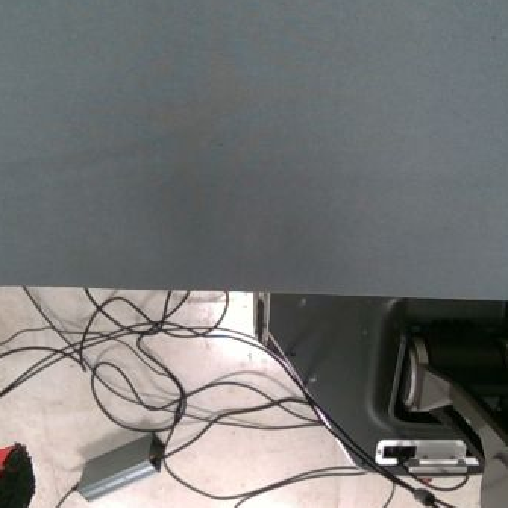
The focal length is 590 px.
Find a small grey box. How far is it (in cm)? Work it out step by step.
Position in the image: (135, 460)
Edge pixels: (79, 485), (163, 448)
Size in the image = sqrt((163 - 79)**2 + (485 - 448)**2) = 92 px
Physical size ~ 21.5 cm
Depth = focal length * physical size / size in the image = 590 * 21.5 / 92 = 137.9 cm
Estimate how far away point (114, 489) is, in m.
1.405
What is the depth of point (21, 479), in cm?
9.2
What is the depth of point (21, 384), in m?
1.354
